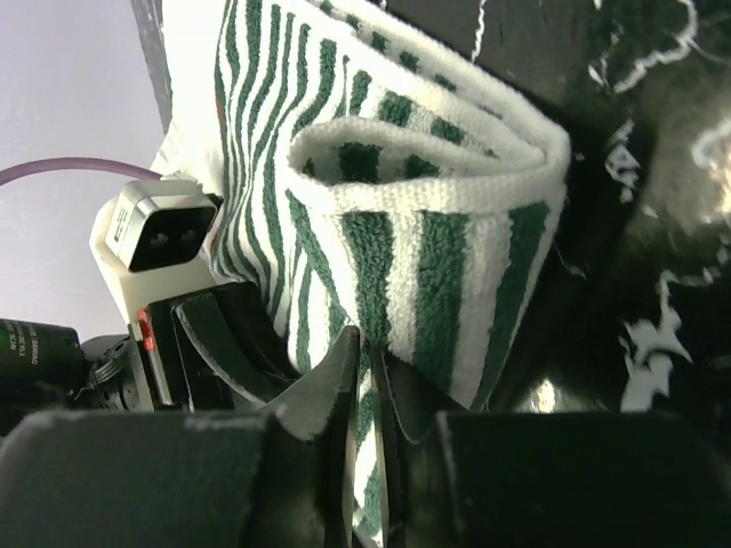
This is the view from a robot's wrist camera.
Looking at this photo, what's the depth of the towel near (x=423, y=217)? The towel near (x=423, y=217) sits about 0.10 m away.
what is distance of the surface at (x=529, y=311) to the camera Looks like 0.11 m.
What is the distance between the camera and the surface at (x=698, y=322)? Around 0.08 m.
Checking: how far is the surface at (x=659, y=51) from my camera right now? It's 0.07 m away.
